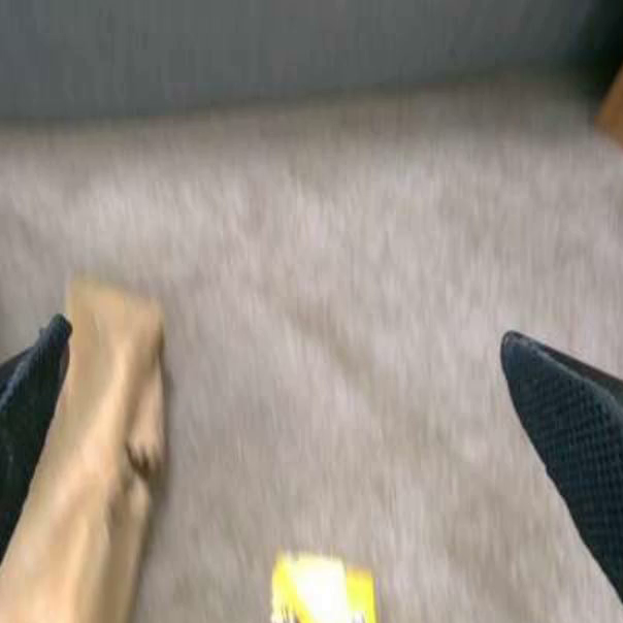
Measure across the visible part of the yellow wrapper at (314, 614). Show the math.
True span: about 5.6 cm
Endpoints: (270, 614), (376, 614)
Span in pixels = 376 - 270 = 106 px
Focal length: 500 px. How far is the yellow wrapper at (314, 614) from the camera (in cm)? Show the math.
Distance = focal length * true span / span in pixels = 500 * 5.6 / 106 = 26.4 cm
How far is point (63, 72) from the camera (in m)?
0.439
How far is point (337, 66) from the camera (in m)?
0.514
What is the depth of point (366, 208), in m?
0.437
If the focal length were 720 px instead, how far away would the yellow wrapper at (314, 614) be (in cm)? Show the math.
Distance = focal length * true span / span in pixels = 720 * 5.6 / 106 = 38.0 cm
